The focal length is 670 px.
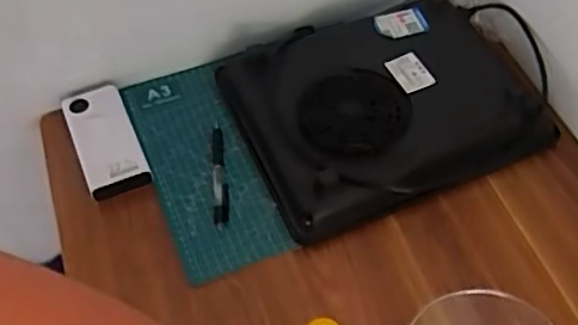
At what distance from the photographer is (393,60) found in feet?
2.638

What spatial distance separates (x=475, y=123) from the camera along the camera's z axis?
74.4 centimetres

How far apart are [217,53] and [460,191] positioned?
0.369 metres

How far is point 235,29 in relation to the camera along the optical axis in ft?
2.929

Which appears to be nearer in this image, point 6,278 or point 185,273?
point 6,278

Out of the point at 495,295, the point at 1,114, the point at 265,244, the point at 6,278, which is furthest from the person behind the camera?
the point at 1,114

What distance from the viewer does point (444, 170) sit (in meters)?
0.736

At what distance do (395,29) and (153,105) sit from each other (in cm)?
31.8

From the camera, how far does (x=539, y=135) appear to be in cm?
74.4

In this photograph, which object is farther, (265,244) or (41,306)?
(265,244)

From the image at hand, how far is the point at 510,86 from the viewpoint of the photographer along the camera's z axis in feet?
2.507

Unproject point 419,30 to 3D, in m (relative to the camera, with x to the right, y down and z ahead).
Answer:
(0.167, -0.168, 0.837)

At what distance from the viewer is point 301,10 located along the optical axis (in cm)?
90.4

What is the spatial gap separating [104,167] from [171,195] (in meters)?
0.079

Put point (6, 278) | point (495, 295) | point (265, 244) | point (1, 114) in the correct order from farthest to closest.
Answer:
point (1, 114)
point (265, 244)
point (495, 295)
point (6, 278)

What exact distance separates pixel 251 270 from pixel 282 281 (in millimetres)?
37

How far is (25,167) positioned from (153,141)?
17.3 cm

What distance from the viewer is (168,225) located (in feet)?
2.470

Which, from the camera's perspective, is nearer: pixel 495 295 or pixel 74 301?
pixel 74 301

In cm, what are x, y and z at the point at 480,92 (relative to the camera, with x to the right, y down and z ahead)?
(22.4, -8.2, 76.4)

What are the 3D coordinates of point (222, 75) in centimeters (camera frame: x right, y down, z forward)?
(-8.3, -10.9, 84.8)

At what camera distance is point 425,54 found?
0.820 m

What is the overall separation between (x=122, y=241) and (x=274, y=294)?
7.77 inches
